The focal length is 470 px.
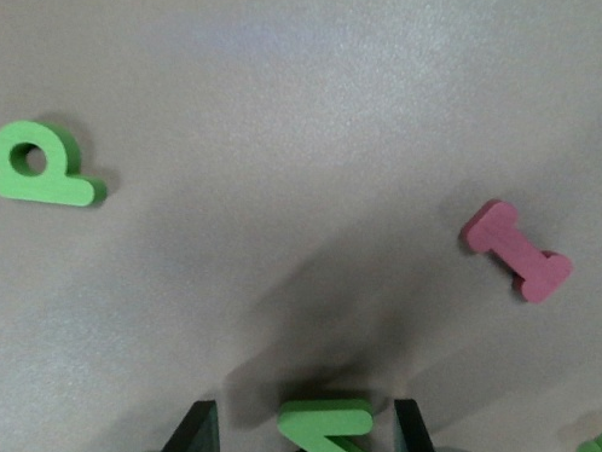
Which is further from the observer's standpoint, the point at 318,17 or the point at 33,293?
the point at 33,293

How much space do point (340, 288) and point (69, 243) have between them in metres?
0.090

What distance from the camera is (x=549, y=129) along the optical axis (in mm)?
137

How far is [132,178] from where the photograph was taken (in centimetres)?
15.3

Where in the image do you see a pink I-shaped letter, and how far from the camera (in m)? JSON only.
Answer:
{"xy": [517, 251], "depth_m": 0.136}

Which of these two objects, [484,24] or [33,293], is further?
[33,293]

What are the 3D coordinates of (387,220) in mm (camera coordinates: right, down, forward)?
(27, -2, 146)

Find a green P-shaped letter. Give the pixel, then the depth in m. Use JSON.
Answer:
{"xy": [39, 167], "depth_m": 0.158}

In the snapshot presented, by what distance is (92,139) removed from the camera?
15.3cm

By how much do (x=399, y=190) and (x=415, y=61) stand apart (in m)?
0.038

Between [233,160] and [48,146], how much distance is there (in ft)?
0.184

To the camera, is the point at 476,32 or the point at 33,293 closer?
the point at 476,32

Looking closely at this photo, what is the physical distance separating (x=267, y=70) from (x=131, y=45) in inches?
1.67

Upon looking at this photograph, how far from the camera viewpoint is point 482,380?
14.8 centimetres

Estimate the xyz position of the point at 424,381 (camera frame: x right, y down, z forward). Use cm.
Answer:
(4.1, 5.2, 15.1)

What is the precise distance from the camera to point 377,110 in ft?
0.465

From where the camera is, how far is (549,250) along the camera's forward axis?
0.141m

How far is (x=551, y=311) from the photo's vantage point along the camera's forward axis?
0.469 ft

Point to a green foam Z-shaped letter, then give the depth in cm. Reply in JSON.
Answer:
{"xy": [330, 445], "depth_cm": 15.1}

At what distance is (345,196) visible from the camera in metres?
0.146
